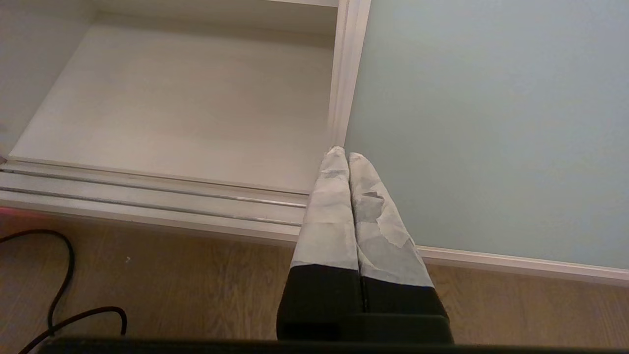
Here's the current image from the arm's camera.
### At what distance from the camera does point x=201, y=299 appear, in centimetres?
Roughly 66.3 cm from the viewpoint.

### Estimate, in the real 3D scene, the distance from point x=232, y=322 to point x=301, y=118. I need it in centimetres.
It's about 48.1 cm.

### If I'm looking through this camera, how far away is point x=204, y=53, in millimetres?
Maybe 847 mm.

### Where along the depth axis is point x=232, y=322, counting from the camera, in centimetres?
64.8 cm from the camera.

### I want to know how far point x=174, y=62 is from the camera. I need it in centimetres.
The depth is 82.9 cm.

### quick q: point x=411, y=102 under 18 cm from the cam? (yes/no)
no

